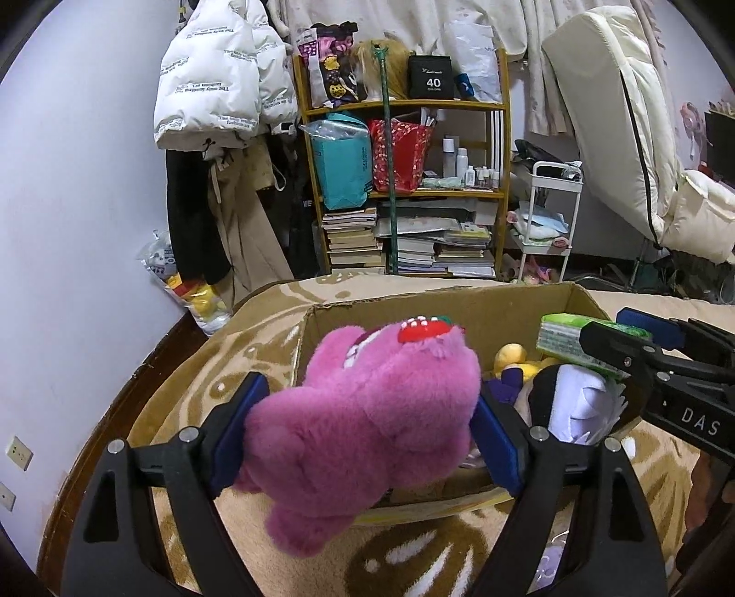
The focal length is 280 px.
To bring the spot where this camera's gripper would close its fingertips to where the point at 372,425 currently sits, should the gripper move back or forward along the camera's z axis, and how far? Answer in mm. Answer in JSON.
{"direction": "back", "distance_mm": 48}

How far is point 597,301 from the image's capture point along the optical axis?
0.366 m

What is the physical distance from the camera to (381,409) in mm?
81

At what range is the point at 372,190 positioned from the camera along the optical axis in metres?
0.941

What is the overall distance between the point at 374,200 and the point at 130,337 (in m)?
1.046

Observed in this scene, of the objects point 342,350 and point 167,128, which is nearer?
point 342,350

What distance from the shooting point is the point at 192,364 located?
36.9 cm

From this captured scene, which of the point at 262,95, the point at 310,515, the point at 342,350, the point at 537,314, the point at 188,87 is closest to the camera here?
the point at 310,515

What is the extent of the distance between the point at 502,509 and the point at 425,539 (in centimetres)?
6.8

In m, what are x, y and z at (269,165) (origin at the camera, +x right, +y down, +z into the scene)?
(-0.332, -0.477, 0.886)

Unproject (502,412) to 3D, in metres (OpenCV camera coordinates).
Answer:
(0.046, 0.037, 0.081)

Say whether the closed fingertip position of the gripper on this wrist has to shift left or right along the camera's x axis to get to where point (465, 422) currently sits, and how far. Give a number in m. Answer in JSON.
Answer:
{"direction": "right", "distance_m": 0.034}

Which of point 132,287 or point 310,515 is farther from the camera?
point 132,287

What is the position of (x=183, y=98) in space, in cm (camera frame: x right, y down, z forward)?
(-41.6, -46.5, 42.7)

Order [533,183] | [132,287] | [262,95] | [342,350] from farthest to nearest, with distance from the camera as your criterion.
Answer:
1. [132,287]
2. [533,183]
3. [262,95]
4. [342,350]

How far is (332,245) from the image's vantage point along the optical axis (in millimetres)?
1042

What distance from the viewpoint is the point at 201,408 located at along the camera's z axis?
28.6 cm

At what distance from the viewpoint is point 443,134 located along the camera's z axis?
1.001 meters

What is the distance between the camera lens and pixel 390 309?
0.715 ft

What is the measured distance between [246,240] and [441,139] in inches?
31.83

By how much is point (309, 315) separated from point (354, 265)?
0.896 m

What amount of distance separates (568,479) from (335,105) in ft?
3.307

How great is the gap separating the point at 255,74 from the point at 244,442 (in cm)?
82.5

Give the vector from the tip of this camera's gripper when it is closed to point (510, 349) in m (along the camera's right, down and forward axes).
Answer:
(0.115, 0.004, 0.067)

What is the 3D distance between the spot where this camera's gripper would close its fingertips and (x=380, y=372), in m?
0.046

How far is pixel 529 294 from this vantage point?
21.7cm
